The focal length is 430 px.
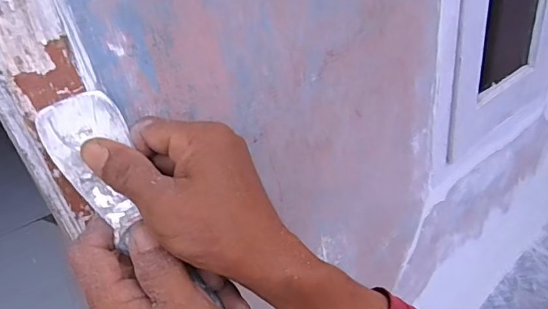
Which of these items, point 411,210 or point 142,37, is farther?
point 411,210

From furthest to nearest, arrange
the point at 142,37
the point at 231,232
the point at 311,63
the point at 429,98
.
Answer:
1. the point at 429,98
2. the point at 311,63
3. the point at 142,37
4. the point at 231,232

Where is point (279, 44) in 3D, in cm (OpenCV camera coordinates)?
(0.6, -8.9, 36.3)

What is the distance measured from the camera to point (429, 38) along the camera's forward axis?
511mm

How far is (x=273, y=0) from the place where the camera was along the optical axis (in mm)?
346

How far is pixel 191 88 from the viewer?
325 millimetres

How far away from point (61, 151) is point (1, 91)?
0.043m

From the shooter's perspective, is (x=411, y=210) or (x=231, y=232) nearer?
(x=231, y=232)

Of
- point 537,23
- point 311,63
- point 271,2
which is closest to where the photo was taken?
point 271,2

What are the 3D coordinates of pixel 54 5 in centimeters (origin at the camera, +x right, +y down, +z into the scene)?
(-11.9, -8.1, 26.0)

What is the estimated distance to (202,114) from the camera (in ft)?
1.102

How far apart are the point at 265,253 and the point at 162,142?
91 mm

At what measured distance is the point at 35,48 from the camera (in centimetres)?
26.1

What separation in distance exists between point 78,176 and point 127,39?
0.090 m

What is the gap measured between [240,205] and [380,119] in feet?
0.962

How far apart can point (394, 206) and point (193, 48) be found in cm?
37.1

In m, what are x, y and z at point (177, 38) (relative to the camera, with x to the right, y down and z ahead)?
(-0.063, -0.077, 0.308)

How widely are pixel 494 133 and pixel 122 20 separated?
646 mm

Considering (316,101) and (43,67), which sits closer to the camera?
(43,67)

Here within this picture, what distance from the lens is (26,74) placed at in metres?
0.262

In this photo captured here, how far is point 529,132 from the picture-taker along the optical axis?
844 mm

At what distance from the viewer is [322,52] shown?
1.309 ft

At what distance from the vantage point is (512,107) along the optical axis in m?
0.729
